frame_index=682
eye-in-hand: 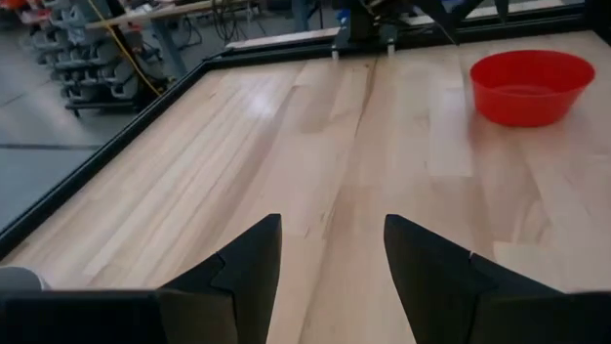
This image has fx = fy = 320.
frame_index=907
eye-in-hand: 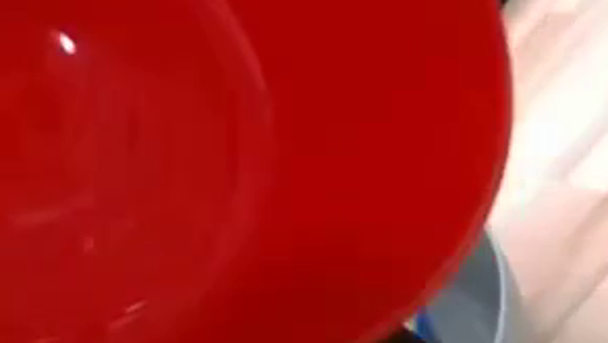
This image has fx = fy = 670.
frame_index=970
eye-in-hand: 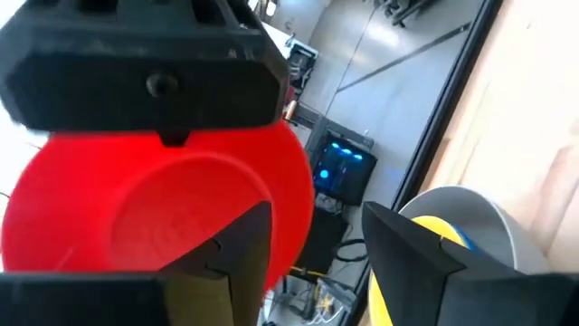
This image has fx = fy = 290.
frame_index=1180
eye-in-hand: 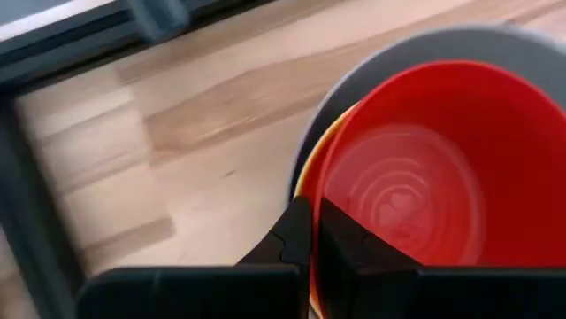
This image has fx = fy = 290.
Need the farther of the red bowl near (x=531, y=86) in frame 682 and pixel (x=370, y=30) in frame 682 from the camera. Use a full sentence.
Between the red bowl near (x=531, y=86) in frame 682 and pixel (x=370, y=30) in frame 682, the one lying at greater depth is pixel (x=370, y=30) in frame 682.

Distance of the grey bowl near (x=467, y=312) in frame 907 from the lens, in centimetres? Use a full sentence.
Relative to the camera, the grey bowl near (x=467, y=312) in frame 907 sits at a depth of 26.6 centimeters.

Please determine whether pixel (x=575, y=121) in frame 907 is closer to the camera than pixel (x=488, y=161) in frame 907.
No.

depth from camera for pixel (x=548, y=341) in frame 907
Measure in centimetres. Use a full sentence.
Looking through the camera, pixel (x=548, y=341) in frame 907 is about 26.5 centimeters away.

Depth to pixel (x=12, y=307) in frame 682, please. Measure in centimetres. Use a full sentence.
The photo places pixel (x=12, y=307) in frame 682 at a depth of 3.5 centimeters.

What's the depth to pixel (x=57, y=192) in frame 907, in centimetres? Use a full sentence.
Pixel (x=57, y=192) in frame 907 is at a depth of 10.3 centimeters.

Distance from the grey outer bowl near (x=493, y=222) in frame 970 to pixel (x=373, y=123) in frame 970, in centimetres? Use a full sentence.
As the crow flies, pixel (x=373, y=123) in frame 970 to the grey outer bowl near (x=493, y=222) in frame 970 is 289.0 centimeters.

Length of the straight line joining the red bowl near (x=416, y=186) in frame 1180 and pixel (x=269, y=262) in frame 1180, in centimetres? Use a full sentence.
In the real scene, the red bowl near (x=416, y=186) in frame 1180 and pixel (x=269, y=262) in frame 1180 are separated by 10.1 centimeters, point to point.

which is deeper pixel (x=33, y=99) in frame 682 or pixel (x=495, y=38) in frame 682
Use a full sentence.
Measured from the camera, the farther of pixel (x=33, y=99) in frame 682 and pixel (x=495, y=38) in frame 682 is pixel (x=33, y=99) in frame 682.

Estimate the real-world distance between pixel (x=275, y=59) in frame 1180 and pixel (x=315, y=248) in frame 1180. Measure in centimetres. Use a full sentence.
Measured point to point, pixel (x=275, y=59) in frame 1180 and pixel (x=315, y=248) in frame 1180 are 11.9 centimeters apart.

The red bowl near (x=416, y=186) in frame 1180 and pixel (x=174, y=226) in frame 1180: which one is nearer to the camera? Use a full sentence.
Of the red bowl near (x=416, y=186) in frame 1180 and pixel (x=174, y=226) in frame 1180, nearest the camera position is the red bowl near (x=416, y=186) in frame 1180.

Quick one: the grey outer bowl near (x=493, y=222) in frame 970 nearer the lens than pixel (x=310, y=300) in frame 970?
Yes.

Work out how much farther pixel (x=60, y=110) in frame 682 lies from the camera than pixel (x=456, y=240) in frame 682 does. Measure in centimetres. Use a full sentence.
The difference in camera distance, pixel (x=60, y=110) in frame 682 minus pixel (x=456, y=240) in frame 682, is 319.6 centimeters.

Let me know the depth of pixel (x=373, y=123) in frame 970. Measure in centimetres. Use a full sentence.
From where the picture was taken, pixel (x=373, y=123) in frame 970 is about 302.4 centimeters away.

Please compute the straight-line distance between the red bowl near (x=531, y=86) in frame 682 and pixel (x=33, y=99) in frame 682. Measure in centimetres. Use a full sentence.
The direct distance between the red bowl near (x=531, y=86) in frame 682 and pixel (x=33, y=99) in frame 682 works out to 514.7 centimeters.

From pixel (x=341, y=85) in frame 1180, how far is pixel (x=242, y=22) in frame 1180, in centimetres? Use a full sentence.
The vector from pixel (x=341, y=85) in frame 1180 to pixel (x=242, y=22) in frame 1180 has a length of 6.9 centimeters.

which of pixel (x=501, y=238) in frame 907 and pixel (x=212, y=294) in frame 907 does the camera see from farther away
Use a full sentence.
Between pixel (x=501, y=238) in frame 907 and pixel (x=212, y=294) in frame 907, the more distant from the lens is pixel (x=501, y=238) in frame 907.

